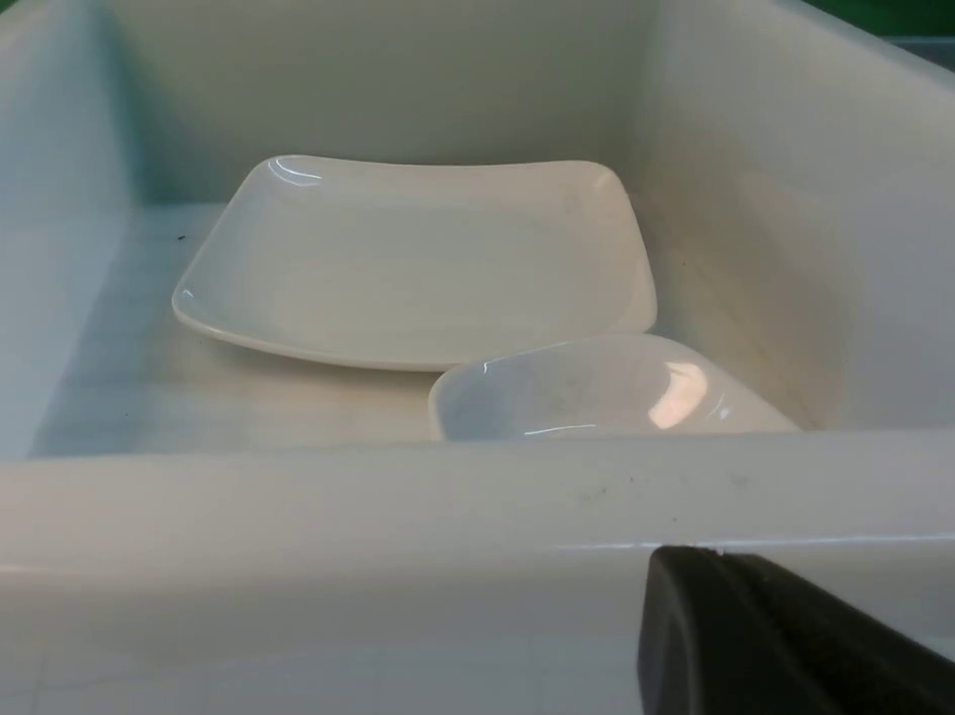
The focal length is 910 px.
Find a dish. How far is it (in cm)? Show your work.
Position in the image: (595, 388)
Edge pixels: (432, 391), (740, 381)
Size in pixels = √((740 - 432)² + (391 - 381)²) = 308 px
Physical size ≈ 11.7 cm
Distance = focal length · physical size / size in pixels = 910 · 11.7 / 308 = 34.6 cm
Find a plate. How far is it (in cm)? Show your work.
Position in the image: (422, 259)
Edge pixels: (193, 259), (650, 269)
Size in pixels = √((650 - 193)² + (269 - 259)²) = 457 px
Physical size ≈ 23.7 cm
Distance = focal length · physical size / size in pixels = 910 · 23.7 / 457 = 47.2 cm
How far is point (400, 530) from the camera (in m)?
0.144
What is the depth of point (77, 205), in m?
0.461
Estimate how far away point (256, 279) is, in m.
0.489
